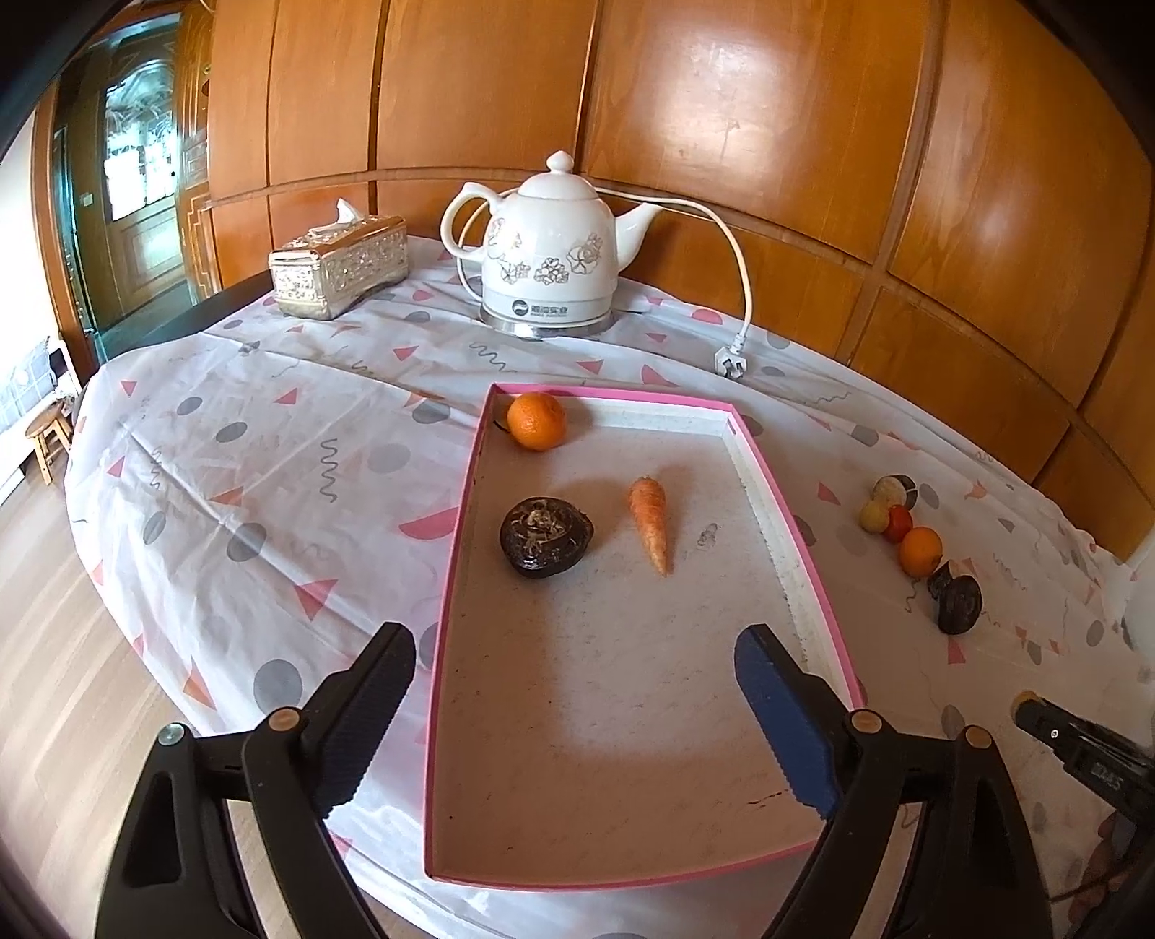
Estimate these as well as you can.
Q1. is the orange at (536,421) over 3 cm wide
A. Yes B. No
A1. A. Yes

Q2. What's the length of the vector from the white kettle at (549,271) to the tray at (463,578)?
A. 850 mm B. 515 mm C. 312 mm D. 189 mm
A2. C. 312 mm

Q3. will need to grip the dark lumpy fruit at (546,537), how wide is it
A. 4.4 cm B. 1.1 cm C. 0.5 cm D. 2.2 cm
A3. A. 4.4 cm

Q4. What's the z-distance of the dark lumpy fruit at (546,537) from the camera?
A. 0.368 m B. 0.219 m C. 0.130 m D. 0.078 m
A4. B. 0.219 m

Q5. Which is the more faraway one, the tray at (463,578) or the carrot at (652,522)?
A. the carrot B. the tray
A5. A. the carrot

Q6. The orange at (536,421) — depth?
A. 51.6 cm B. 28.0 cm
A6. B. 28.0 cm

